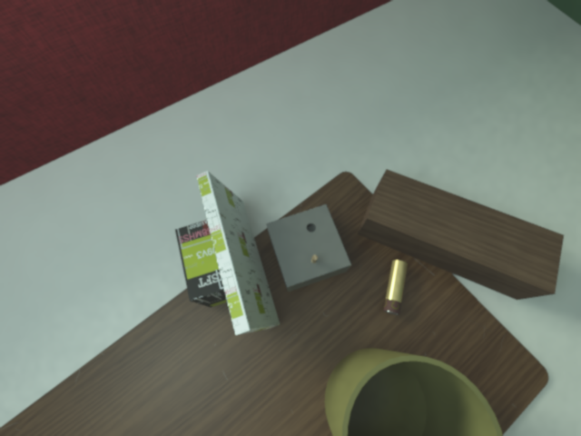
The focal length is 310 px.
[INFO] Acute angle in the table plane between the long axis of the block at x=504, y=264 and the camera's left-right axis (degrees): 24
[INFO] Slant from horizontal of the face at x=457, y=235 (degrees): 0
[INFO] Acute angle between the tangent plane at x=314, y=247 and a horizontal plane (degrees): 0
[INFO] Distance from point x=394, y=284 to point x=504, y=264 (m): 0.092
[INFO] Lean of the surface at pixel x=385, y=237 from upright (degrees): 0
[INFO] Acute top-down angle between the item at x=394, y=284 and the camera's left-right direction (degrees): 74
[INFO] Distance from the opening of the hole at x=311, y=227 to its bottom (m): 0.009
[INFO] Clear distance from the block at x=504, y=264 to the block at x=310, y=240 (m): 0.026
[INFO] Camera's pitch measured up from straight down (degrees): 21
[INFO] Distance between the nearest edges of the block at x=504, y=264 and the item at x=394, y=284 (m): 0.011
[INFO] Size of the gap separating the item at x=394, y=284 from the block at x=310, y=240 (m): 0.041
